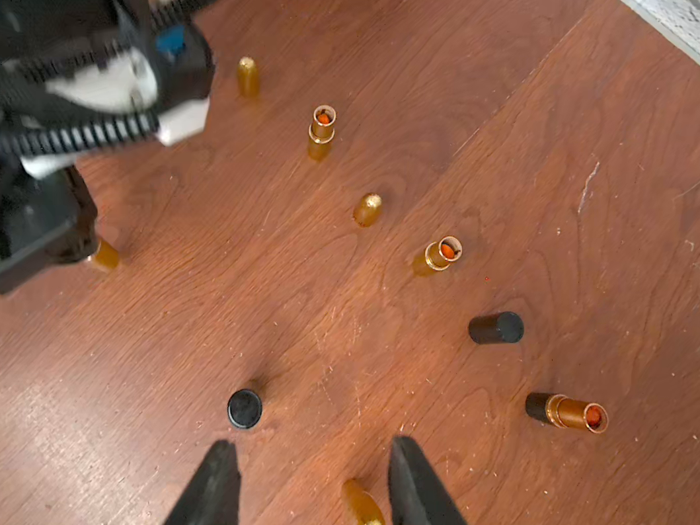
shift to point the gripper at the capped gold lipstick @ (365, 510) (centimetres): 2.5 to the right, then 17.2 down
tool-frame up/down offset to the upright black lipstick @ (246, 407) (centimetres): 11.1 down
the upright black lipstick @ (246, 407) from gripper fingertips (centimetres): 16.5
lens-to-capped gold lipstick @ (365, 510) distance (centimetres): 26.0
